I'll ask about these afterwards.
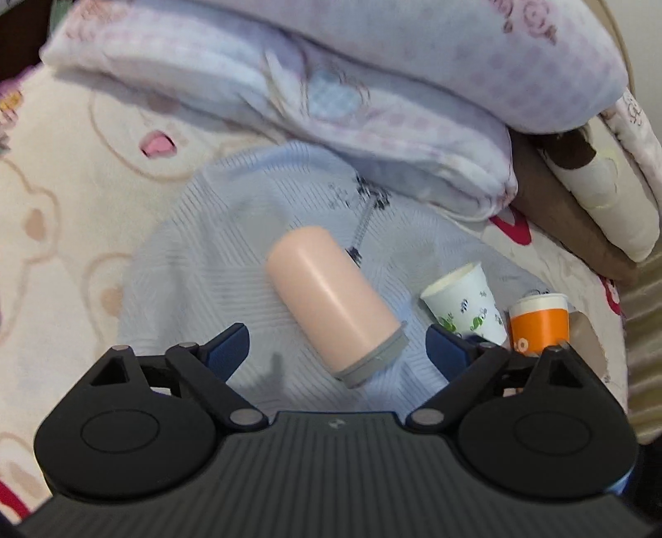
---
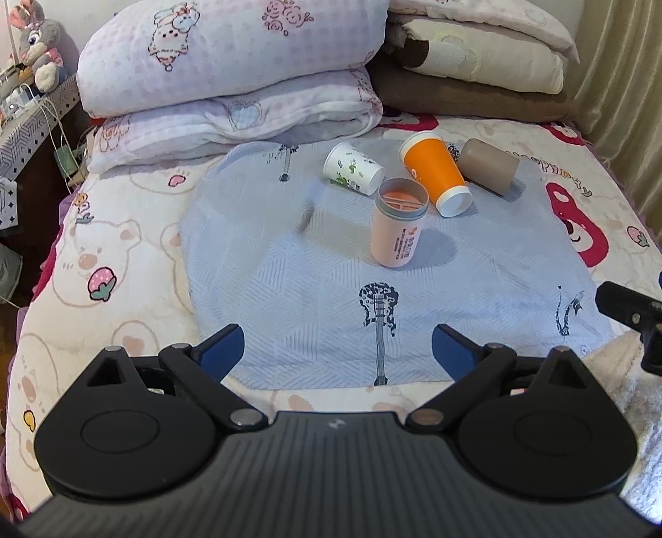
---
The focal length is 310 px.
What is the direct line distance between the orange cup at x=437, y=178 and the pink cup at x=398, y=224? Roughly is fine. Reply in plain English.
Looks like 17 centimetres.

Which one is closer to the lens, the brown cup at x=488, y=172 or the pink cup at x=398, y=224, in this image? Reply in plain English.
the pink cup

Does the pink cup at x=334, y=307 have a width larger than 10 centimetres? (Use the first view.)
nope

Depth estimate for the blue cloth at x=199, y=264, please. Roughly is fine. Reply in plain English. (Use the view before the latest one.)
It's roughly 23 centimetres from the lens.

